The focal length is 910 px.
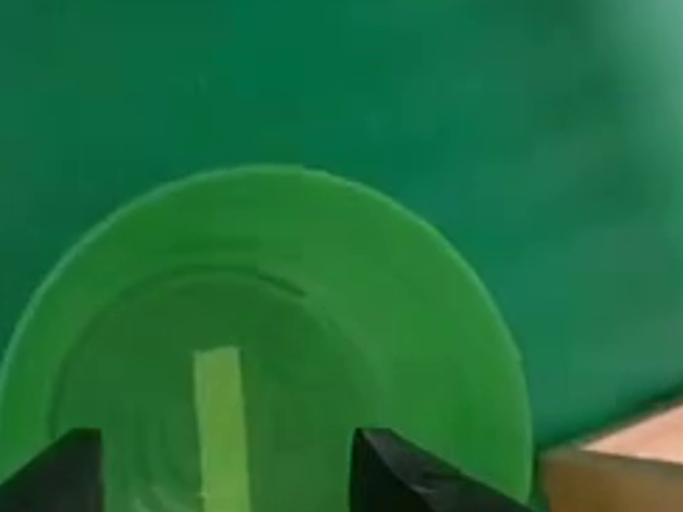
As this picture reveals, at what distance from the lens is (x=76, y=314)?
214mm

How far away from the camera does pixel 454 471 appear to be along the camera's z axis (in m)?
0.10

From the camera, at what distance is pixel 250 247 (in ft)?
0.73

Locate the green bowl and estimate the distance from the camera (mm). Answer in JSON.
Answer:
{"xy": [253, 435], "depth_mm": 231}

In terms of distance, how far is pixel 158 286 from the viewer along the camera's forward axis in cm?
22.4

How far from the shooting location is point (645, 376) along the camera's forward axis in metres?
0.28

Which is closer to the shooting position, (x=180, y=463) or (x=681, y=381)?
(x=180, y=463)

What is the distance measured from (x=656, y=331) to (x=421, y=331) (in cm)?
9.1

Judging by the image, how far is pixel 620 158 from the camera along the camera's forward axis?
11.19 inches

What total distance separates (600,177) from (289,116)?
9.4 centimetres

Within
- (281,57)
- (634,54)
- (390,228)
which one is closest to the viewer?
(390,228)

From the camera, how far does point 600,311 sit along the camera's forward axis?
275 mm

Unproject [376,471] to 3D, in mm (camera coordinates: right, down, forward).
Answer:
(4, 23, 99)

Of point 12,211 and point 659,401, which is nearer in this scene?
point 12,211

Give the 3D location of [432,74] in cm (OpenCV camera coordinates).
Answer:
(2.3, -5.0, 26.5)

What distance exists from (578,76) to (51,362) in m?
0.17

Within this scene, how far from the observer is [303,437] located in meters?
0.24

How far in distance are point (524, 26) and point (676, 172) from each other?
0.06 meters
